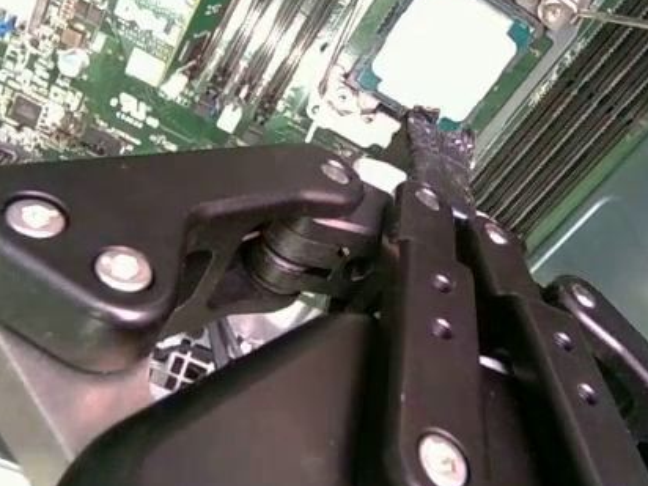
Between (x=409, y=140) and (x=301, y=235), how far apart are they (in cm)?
5.5

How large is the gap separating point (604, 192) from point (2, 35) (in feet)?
0.819

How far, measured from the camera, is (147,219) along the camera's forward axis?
0.082 meters

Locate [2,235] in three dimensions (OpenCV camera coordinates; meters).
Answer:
(-0.034, -0.001, 0.069)

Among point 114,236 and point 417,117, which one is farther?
point 417,117

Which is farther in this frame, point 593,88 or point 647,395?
point 593,88

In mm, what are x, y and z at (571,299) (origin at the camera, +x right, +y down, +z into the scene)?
(47, 11, 115)

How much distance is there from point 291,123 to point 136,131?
66mm

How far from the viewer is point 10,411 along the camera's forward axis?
7.2 centimetres

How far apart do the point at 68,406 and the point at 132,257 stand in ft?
0.057

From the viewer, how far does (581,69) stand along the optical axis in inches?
8.92

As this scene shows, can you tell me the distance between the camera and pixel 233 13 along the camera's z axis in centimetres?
22.6

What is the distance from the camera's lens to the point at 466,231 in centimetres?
12.4

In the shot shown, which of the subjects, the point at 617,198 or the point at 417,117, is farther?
the point at 617,198

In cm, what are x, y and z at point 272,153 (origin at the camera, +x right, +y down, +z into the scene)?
(-0.9, -1.6, 11.0)

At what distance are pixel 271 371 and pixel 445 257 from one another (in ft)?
0.131

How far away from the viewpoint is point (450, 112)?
0.237 m

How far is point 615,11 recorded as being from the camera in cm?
21.4

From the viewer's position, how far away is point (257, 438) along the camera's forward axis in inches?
2.57

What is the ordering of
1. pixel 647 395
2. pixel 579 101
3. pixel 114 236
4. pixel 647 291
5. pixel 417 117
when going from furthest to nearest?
pixel 579 101 > pixel 647 291 > pixel 417 117 > pixel 647 395 > pixel 114 236

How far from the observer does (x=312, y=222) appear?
107mm

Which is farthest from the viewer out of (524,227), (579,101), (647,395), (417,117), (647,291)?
(524,227)
